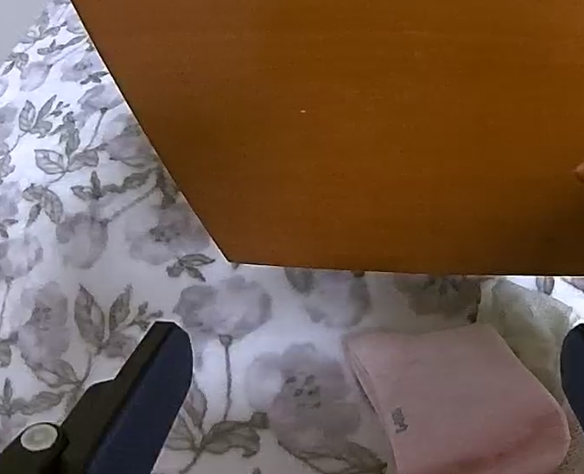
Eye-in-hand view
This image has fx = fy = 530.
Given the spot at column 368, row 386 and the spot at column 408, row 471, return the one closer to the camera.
spot at column 408, row 471
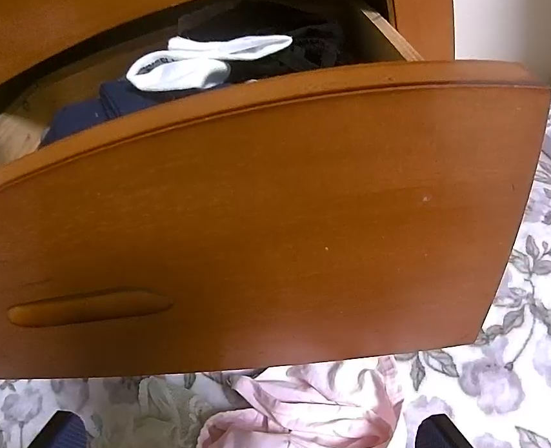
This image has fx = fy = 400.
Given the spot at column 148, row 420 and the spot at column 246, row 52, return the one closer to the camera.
spot at column 246, row 52
